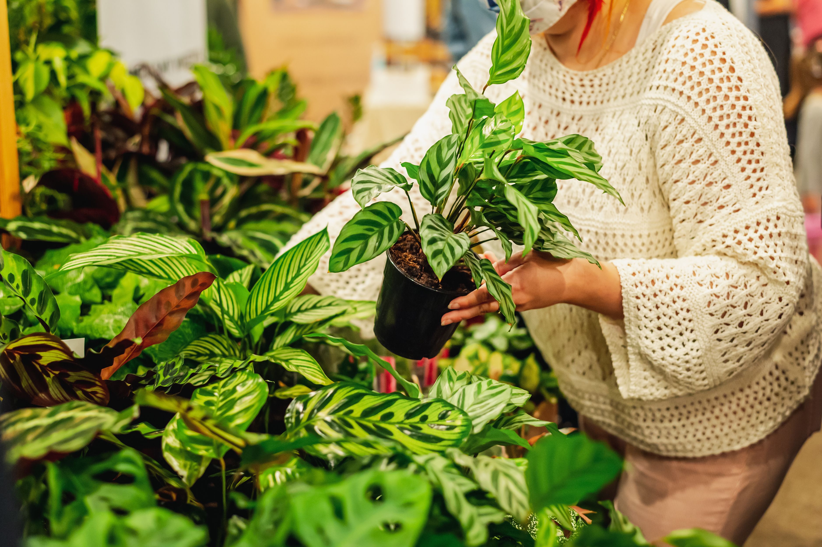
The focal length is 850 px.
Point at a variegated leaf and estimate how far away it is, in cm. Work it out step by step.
Position in the image: (285, 277)
Edge pixels: (246, 327), (327, 230)
Apparent size = √((327 − 246)² + (327 − 230)²) = 126 px
Actual size ≈ 12.9 cm
Distance from the camera = focal length × actual size ÷ apparent size = 850 × 12.9 ÷ 126 = 87.0 cm
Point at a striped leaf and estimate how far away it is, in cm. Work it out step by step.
Position in the image: (374, 420)
Edge pixels: (285, 413), (469, 428)
Apparent size = √((469 − 285)² + (428 − 413)²) = 185 px
Actual size ≈ 15.3 cm
Distance from the camera = focal length × actual size ÷ apparent size = 850 × 15.3 ÷ 185 = 70.3 cm
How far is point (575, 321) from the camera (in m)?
1.12
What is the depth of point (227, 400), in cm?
72.6
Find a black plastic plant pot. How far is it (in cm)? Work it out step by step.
Position in the image: (411, 315)
Edge pixels: (385, 253), (431, 356)
Apparent size = √((431 − 385)² + (356 − 253)²) = 113 px
Actual size ≈ 11.3 cm
Distance from the camera = focal length × actual size ÷ apparent size = 850 × 11.3 ÷ 113 = 85.0 cm
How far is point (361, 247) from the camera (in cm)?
75.5
